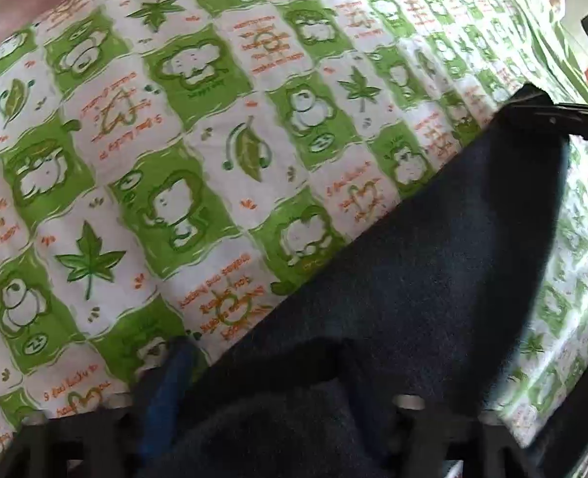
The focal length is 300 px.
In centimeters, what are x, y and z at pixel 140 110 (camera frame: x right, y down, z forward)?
(-5.8, -5.2, 10.0)

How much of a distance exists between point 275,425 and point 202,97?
13.0 centimetres

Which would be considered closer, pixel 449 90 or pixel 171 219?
pixel 171 219

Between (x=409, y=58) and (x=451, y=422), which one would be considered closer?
(x=451, y=422)

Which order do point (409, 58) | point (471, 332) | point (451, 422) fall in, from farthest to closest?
point (409, 58), point (471, 332), point (451, 422)

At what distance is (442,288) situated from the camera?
4.83 inches

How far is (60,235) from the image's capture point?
0.284 ft

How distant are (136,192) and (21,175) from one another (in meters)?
0.055

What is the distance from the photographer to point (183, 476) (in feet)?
0.266

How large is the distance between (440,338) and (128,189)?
13.9 centimetres

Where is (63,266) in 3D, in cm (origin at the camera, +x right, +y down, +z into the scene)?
(-8.4, 0.8, 8.6)

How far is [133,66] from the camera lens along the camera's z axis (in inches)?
3.88

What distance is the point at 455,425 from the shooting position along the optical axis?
0.062 metres

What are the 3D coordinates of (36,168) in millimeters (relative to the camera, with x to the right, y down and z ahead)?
(-100, -31, 84)

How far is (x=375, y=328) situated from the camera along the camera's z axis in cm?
11.1

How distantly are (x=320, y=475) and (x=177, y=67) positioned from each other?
0.175m

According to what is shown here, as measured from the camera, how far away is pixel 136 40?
9.9 cm

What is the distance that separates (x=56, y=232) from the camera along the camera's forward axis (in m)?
0.086

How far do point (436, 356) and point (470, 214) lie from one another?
76 mm

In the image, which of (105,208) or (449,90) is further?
(449,90)

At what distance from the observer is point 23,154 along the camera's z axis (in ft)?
0.270

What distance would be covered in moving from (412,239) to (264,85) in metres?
0.094

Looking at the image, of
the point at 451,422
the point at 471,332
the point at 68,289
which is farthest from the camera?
the point at 471,332
